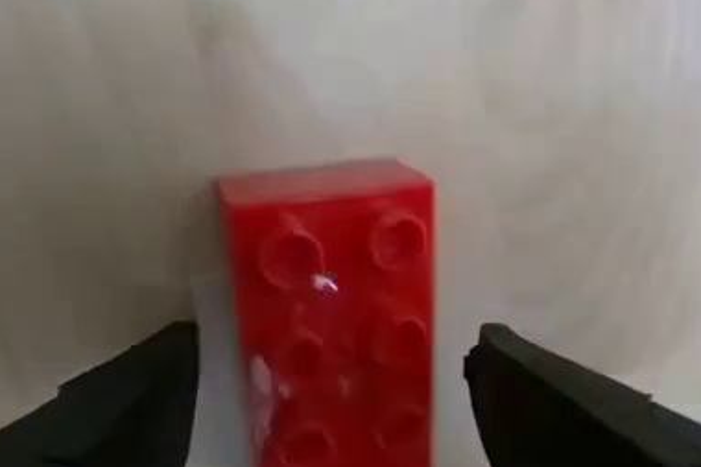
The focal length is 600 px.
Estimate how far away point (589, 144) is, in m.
0.115
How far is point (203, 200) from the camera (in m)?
0.104
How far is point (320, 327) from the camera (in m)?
0.092
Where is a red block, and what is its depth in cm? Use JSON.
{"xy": [329, 226], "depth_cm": 8.8}
